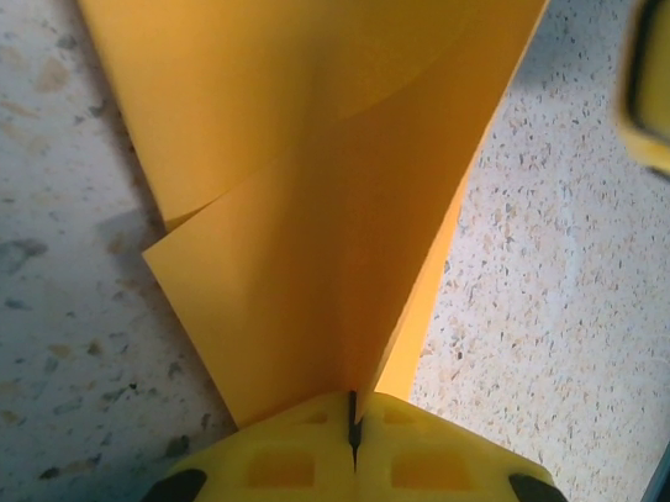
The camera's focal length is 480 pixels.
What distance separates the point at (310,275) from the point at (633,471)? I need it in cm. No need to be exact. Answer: Around 27 cm.
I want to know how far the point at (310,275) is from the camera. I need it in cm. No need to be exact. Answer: Close to 8 cm.
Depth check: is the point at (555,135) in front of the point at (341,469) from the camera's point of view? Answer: No.
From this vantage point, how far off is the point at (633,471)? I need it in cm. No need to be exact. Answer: The camera is 25 cm from the point at (633,471).
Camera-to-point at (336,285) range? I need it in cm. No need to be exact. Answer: 9 cm, roughly.
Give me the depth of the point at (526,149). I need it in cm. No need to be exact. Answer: Roughly 14 cm.
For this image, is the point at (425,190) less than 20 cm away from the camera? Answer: Yes.
